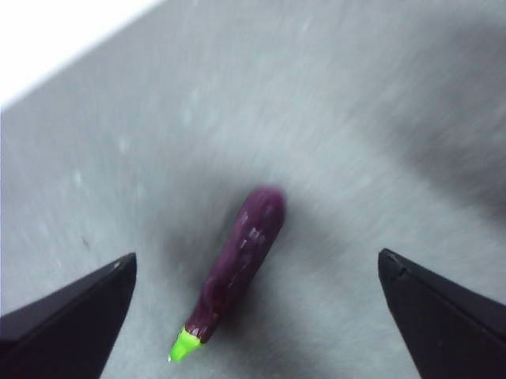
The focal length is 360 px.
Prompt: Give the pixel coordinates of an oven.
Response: I can't tell, because I don't see any oven.

